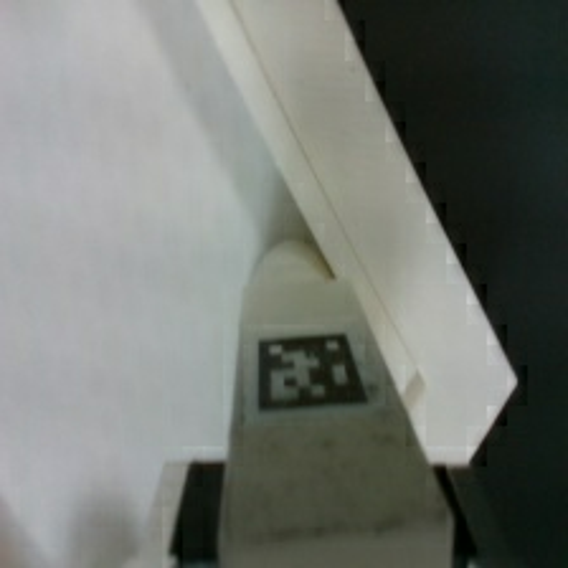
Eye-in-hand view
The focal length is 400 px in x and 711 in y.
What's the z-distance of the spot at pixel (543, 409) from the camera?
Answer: 15.1 cm
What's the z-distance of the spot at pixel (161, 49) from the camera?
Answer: 13.0 cm
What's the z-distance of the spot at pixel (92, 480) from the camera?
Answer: 15.0 cm
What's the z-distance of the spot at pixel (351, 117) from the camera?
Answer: 11.0 cm
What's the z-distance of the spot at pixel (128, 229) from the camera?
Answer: 13.7 cm
